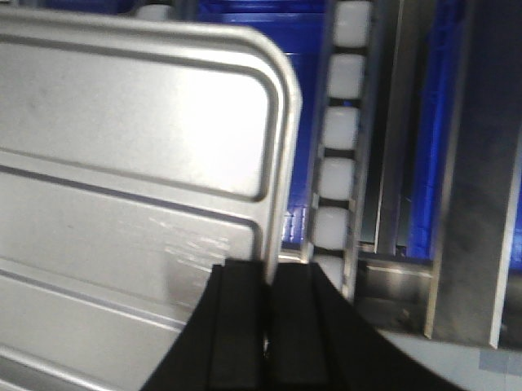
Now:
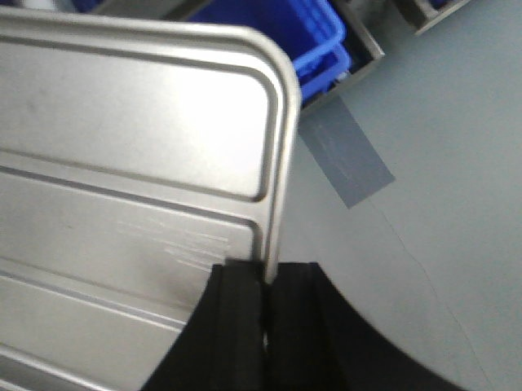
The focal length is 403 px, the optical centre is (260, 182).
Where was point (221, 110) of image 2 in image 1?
[222, 108]
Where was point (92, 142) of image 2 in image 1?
[93, 140]
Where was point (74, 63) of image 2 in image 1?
[76, 62]
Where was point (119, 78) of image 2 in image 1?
[120, 77]
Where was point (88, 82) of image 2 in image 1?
[89, 81]
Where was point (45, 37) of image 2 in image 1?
[46, 36]
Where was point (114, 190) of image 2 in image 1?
[115, 188]
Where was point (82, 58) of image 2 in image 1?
[84, 57]
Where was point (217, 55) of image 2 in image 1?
[218, 54]
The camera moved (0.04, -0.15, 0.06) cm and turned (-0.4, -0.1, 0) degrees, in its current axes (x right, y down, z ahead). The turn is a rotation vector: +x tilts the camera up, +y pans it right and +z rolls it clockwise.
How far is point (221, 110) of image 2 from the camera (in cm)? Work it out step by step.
In image 1: (222, 108)
Lens distortion: small
With the camera's turn undone = (222, 108) rotated by (0.4, 0.1, 0) degrees = (223, 105)
Disparity in y = 105 - 110 = -5 px, too small to triangulate
Depth by eye ≈ 12.1 cm
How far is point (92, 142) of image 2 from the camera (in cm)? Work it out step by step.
In image 1: (93, 140)
Lens distortion: small
With the camera's turn undone = (93, 140) rotated by (0.4, 0.1, 0) degrees = (94, 137)
Disparity in y = 137 - 142 = -5 px, too small to triangulate
Depth by eye ≈ 13.4 cm
